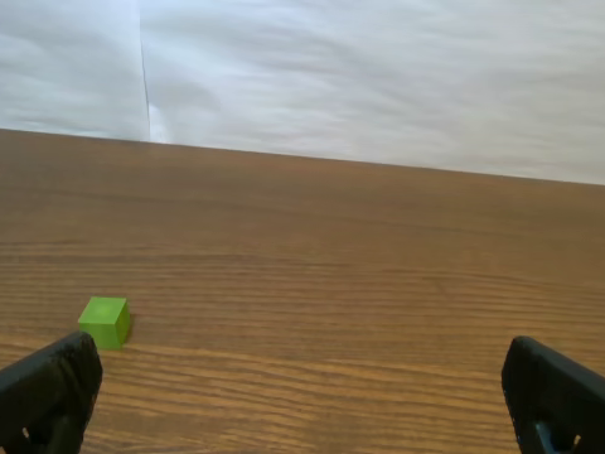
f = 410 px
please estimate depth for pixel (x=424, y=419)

10.9 inches

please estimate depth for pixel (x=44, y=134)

24.5 inches

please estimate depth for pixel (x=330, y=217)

19.6 inches

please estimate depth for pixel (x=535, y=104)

23.4 inches

